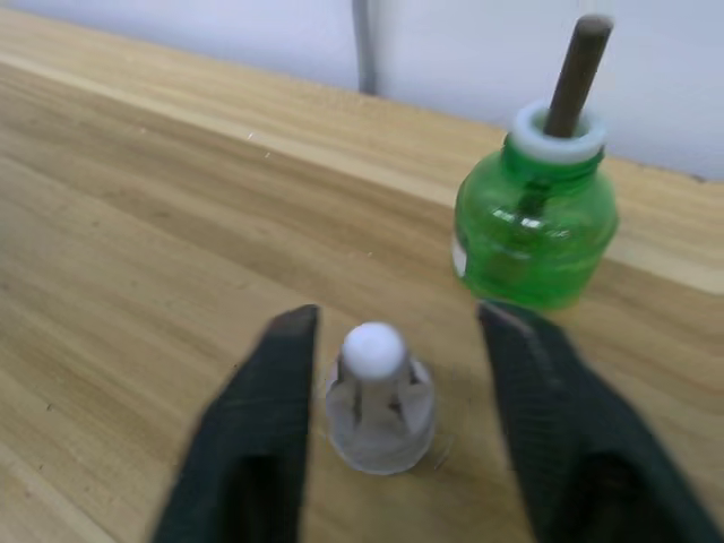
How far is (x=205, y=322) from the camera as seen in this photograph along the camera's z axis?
0.438 feet

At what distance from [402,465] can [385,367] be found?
30mm

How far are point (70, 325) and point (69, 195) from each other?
0.069m

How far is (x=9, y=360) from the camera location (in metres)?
0.130

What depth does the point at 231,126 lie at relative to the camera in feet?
0.660

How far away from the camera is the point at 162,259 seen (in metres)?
0.151

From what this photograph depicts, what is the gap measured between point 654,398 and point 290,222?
12.2 centimetres

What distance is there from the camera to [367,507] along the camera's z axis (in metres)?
0.097

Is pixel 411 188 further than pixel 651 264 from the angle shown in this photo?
Yes

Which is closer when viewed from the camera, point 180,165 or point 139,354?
point 139,354

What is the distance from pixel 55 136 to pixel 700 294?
26.9 cm

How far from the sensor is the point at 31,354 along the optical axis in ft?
0.430

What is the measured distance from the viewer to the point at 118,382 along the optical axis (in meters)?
0.123

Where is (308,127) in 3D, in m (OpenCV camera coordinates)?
(-0.025, -0.064, 0.195)

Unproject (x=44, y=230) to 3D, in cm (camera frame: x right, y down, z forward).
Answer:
(-12.1, -1.6, 16.5)

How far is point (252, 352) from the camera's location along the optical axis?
0.082m

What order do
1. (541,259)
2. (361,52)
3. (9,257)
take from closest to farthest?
(541,259) < (9,257) < (361,52)
